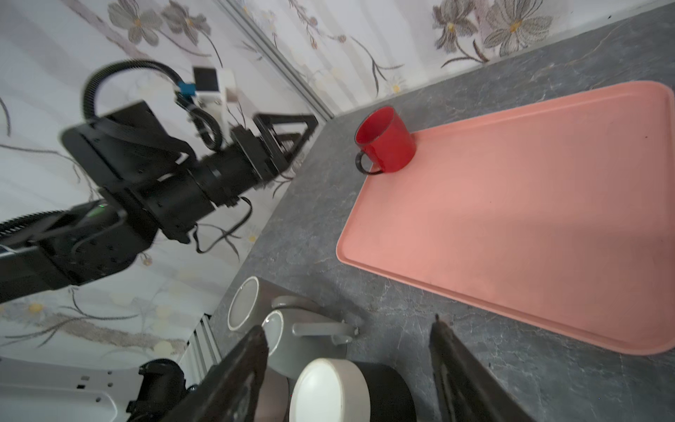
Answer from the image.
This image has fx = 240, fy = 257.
**Question:** On which side should I place a label so it sits over the pink tray at pixel (x=524, y=218), left or right?
**Answer:** right

**Question:** To slide the pink tray at pixel (x=524, y=218) away from the centre of the photo, which side of it should I push, right or left?
**Answer:** left

